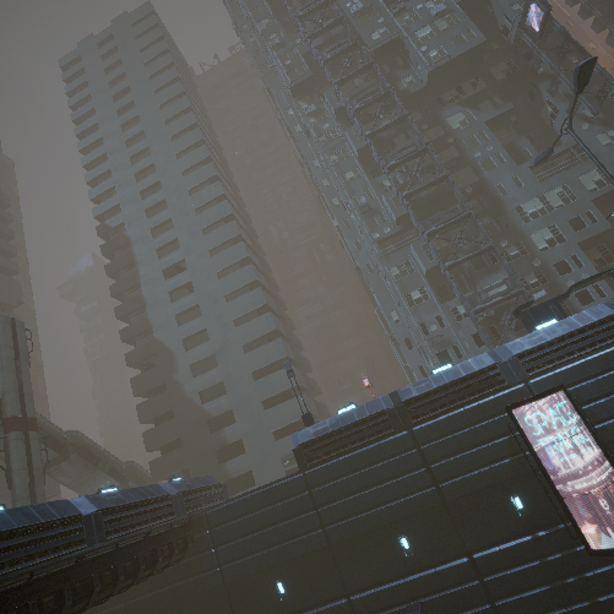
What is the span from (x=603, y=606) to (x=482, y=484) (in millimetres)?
6031

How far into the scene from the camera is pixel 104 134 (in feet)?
177

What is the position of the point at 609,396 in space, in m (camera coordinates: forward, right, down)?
(18.31, 13.76, 4.13)

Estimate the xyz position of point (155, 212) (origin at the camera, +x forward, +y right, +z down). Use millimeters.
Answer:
(48092, -18703, -11470)

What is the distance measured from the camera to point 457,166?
3962 cm

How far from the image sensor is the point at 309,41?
46149mm

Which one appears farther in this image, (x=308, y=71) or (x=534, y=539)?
(x=308, y=71)

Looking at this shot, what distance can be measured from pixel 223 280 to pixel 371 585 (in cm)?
3121

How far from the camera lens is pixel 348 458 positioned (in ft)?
65.4

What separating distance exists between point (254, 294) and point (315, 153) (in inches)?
772

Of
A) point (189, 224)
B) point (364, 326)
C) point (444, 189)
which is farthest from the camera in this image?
point (364, 326)

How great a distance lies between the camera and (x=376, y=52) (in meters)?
43.3

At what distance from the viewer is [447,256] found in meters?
34.5

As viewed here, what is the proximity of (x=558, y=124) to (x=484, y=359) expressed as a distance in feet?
105

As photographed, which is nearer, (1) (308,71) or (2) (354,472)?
(2) (354,472)

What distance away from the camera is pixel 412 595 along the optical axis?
685 inches

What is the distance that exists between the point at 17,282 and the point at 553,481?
201ft

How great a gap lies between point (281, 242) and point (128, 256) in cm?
3724

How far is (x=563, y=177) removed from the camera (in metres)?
36.8

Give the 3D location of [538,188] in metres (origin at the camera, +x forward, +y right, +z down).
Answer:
(37.03, 20.75, -10.56)

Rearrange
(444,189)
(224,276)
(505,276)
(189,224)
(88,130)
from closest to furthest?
1. (505,276)
2. (444,189)
3. (224,276)
4. (189,224)
5. (88,130)

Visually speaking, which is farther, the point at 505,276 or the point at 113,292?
the point at 113,292

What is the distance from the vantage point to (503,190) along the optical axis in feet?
124
